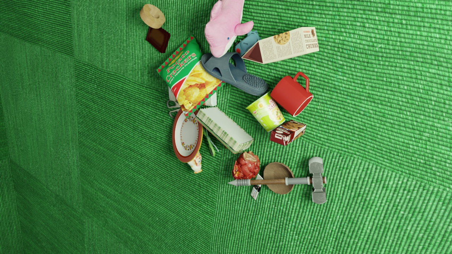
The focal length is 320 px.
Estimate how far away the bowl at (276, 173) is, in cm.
111.2
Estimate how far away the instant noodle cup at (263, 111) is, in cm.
104.9
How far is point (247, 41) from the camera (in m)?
1.05
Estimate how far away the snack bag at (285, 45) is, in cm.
96.6
